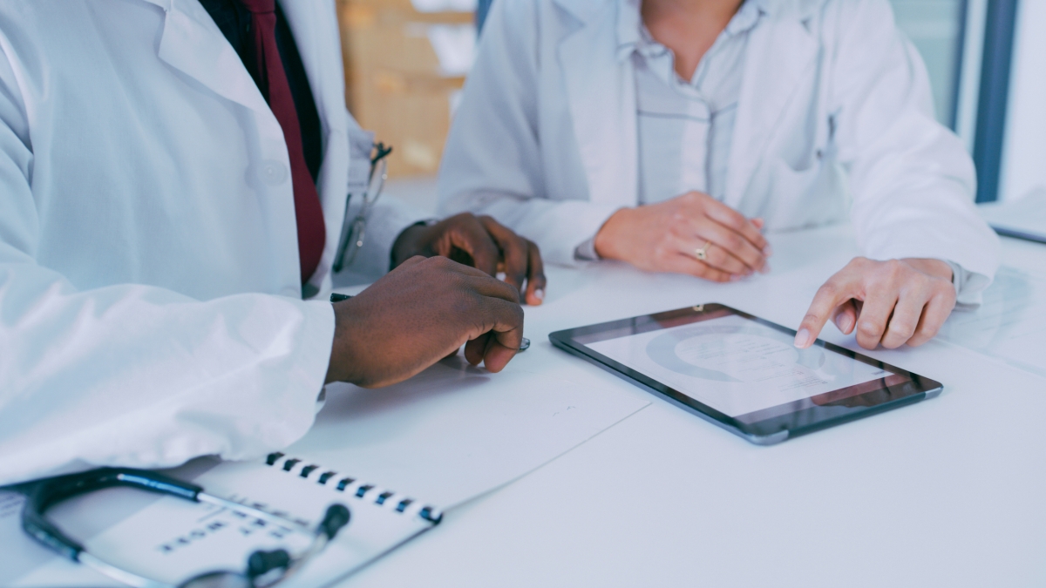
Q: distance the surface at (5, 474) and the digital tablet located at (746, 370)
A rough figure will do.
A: 43cm
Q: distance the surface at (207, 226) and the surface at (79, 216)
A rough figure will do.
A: 10cm
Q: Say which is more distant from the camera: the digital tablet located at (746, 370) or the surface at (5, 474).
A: the digital tablet located at (746, 370)
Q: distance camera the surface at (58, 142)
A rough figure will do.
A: 71cm
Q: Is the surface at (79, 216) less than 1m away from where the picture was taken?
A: yes
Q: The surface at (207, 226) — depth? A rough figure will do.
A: 81cm
